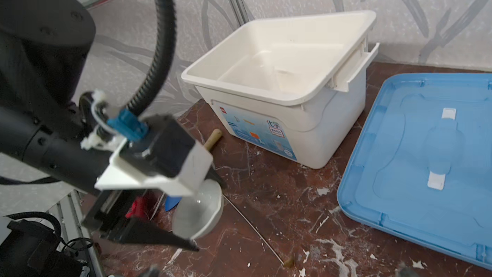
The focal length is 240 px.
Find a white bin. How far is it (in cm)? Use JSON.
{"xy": [281, 79], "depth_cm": 60.4}
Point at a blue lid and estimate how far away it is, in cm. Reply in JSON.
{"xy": [456, 178], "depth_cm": 33.1}
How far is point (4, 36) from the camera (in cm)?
12.2
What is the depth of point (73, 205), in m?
0.62
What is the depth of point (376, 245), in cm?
31.5
